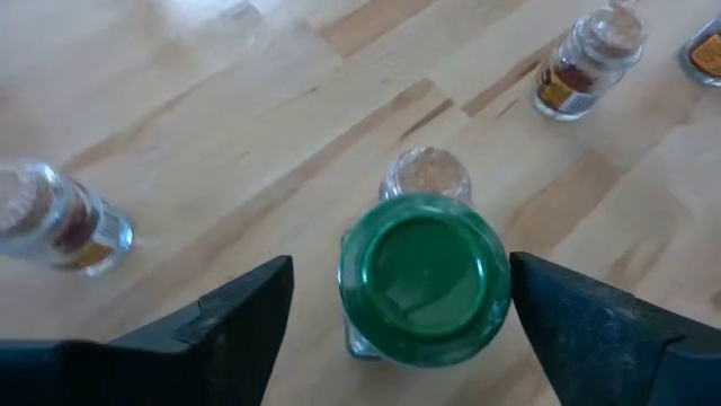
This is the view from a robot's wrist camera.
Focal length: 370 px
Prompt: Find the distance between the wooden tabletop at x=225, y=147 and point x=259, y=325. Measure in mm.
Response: About 165 millimetres.

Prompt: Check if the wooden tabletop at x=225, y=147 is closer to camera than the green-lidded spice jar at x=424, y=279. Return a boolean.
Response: false

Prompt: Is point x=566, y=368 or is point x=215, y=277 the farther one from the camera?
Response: Point x=215, y=277, it's more distant.

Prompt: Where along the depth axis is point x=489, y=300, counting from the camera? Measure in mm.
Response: Roughly 91 millimetres.

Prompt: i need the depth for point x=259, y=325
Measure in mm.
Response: Somewhere near 82 millimetres.

